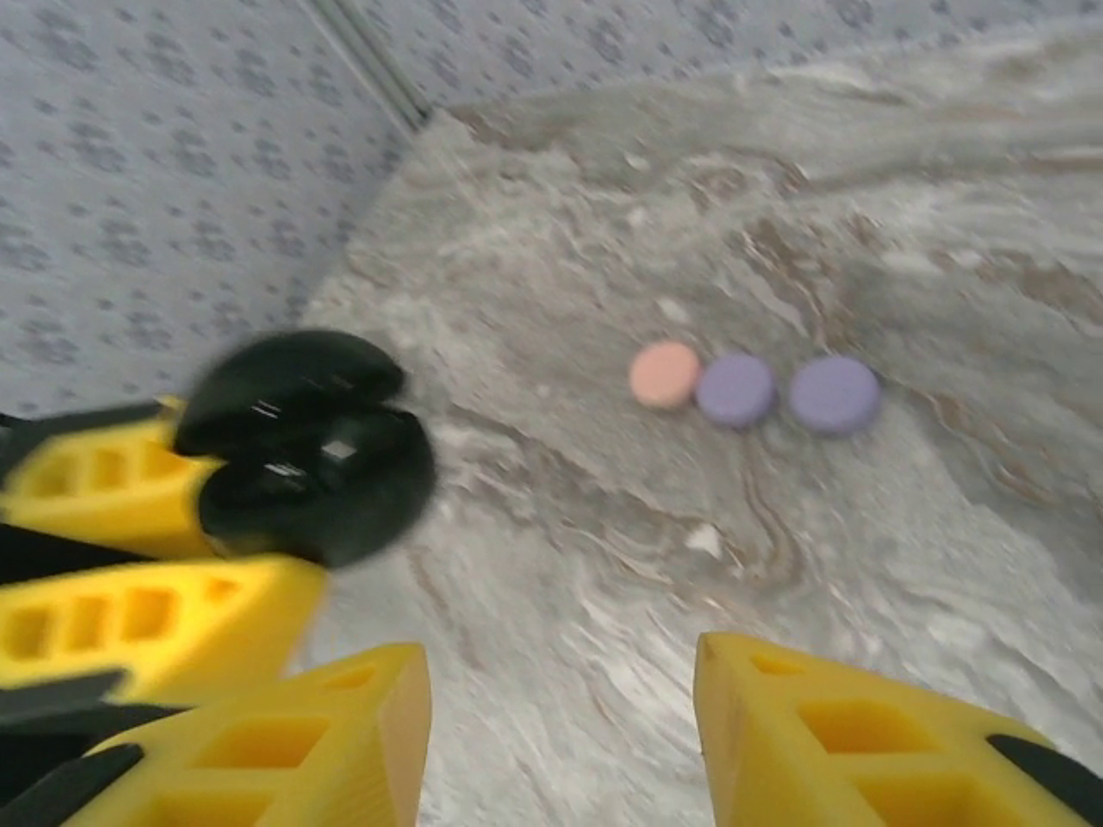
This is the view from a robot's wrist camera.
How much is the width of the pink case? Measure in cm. 4.9 cm
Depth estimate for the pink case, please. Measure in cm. 44.8 cm
